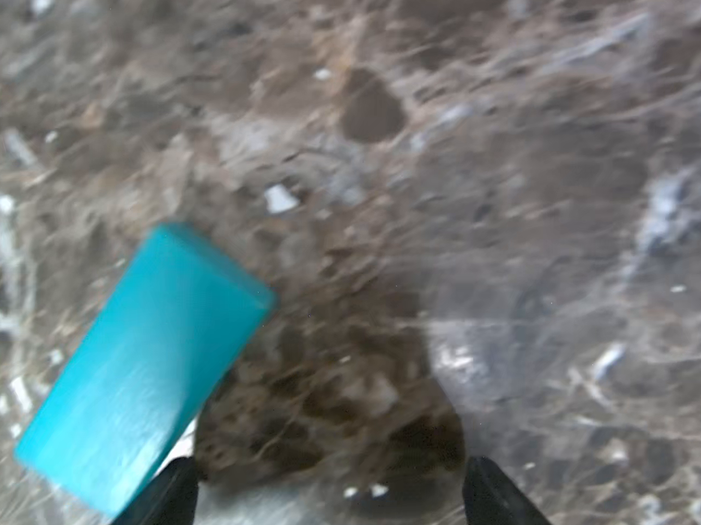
Next target the teal block seen at [182, 314]: what gripper-frame move gets the fingertips there?
[A] left by 3.2 centimetres, down by 4.3 centimetres and forward by 0.3 centimetres
[B] right by 3.2 centimetres, up by 4.3 centimetres and forward by 0.3 centimetres
[C] right by 3.2 centimetres, down by 4.3 centimetres and forward by 0.3 centimetres
[D] left by 3.2 centimetres, up by 4.3 centimetres and forward by 0.3 centimetres
[D] left by 3.2 centimetres, up by 4.3 centimetres and forward by 0.3 centimetres
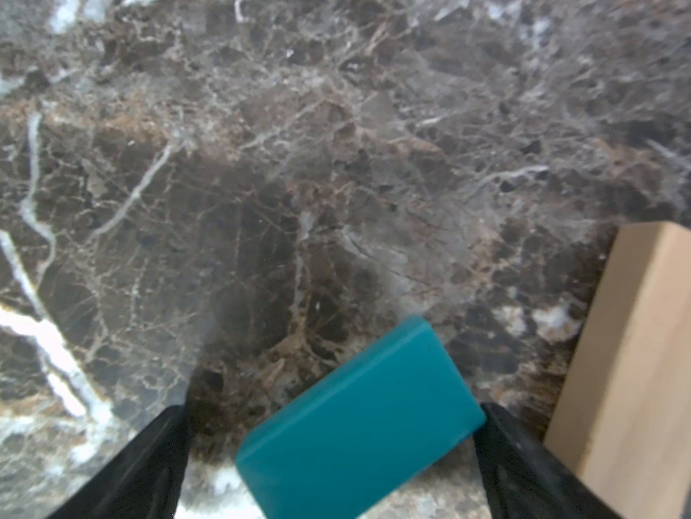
Next target the teal block: what gripper-frame move gets the fingertips there?
right by 1.6 centimetres, up by 1.5 centimetres and back by 0.7 centimetres
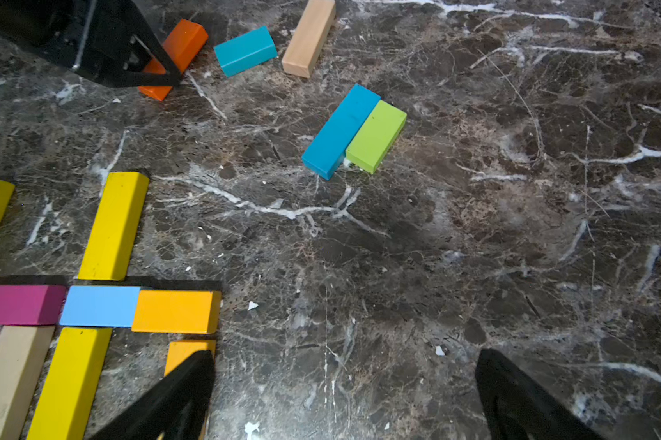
Next target the blue bar seen at [323, 158]: what gripper-frame move gets the fingertips there?
[A] left by 1.8 centimetres, down by 2.3 centimetres and forward by 16.7 centimetres
[B] left by 1.8 centimetres, up by 2.3 centimetres and forward by 16.7 centimetres
[B] left by 1.8 centimetres, up by 2.3 centimetres and forward by 16.7 centimetres
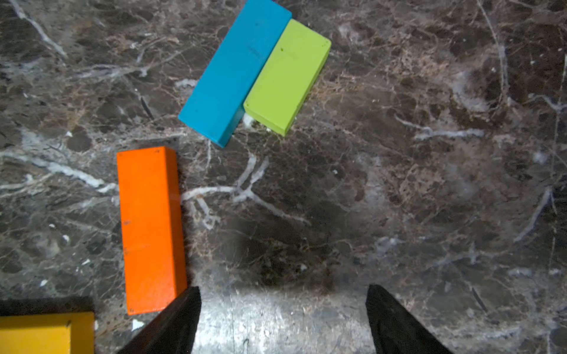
Next target the blue bar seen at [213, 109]: what gripper-frame move gets the fingertips there?
[A] right by 4.2 centimetres, up by 7.0 centimetres and forward by 6.4 centimetres
[B] left by 4.2 centimetres, up by 7.0 centimetres and forward by 6.4 centimetres
[C] right by 4.2 centimetres, down by 7.0 centimetres and forward by 6.4 centimetres
[D] left by 4.2 centimetres, down by 7.0 centimetres and forward by 6.4 centimetres
[B] left by 4.2 centimetres, up by 7.0 centimetres and forward by 6.4 centimetres
